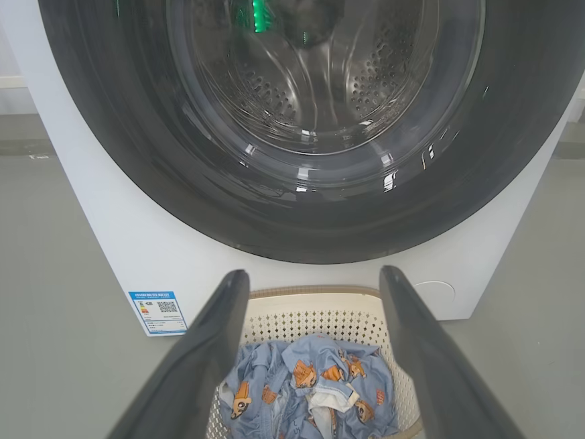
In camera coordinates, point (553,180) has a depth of 1.028 m.
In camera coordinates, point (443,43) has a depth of 0.321 m.
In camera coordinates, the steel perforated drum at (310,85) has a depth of 0.379 m.
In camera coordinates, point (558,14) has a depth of 0.252 m.
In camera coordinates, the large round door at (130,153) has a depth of 0.343 m.
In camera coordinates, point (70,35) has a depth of 0.278 m.
